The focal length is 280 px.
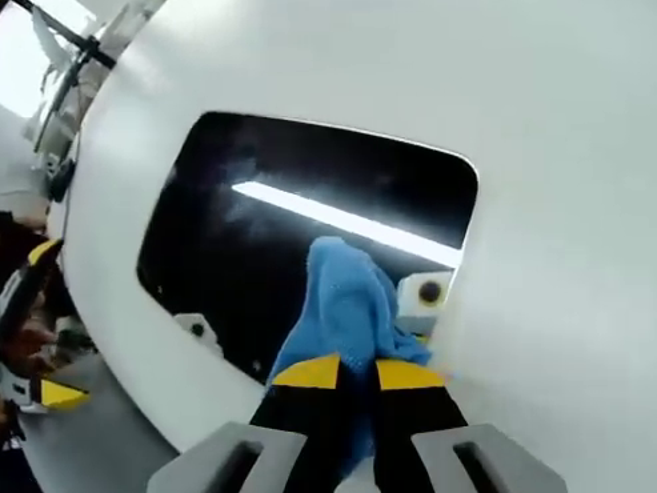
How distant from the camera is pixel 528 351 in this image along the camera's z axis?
110 millimetres

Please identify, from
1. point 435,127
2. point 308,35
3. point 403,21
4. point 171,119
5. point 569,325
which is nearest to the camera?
point 569,325

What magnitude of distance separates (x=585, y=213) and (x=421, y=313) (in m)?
0.111

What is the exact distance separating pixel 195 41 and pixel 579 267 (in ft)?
1.484

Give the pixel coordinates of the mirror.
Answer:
(291, 224)

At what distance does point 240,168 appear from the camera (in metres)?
0.182

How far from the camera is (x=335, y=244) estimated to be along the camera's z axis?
12.3 cm

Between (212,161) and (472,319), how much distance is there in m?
0.201

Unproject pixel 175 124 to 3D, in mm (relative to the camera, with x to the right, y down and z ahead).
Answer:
(-157, -119, 234)

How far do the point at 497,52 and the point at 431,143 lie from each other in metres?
0.098

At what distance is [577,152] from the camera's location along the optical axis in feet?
0.363

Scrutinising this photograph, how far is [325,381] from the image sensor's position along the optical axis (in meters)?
0.087

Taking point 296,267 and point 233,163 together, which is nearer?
point 296,267

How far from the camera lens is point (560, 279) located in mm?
109

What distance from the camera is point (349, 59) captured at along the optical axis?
0.571ft

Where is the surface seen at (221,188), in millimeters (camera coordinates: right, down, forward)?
(-75, -40, 185)

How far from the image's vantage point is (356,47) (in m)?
0.174

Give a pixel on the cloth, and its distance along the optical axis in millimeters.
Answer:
(341, 304), 111 millimeters

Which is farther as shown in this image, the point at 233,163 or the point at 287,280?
the point at 233,163
